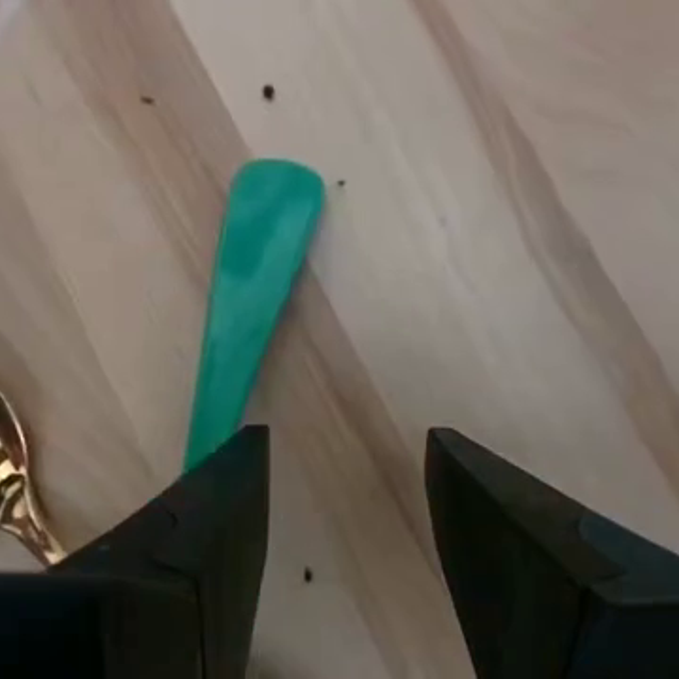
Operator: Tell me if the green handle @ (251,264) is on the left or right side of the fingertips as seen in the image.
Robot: left
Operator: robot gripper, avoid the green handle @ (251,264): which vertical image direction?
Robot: down
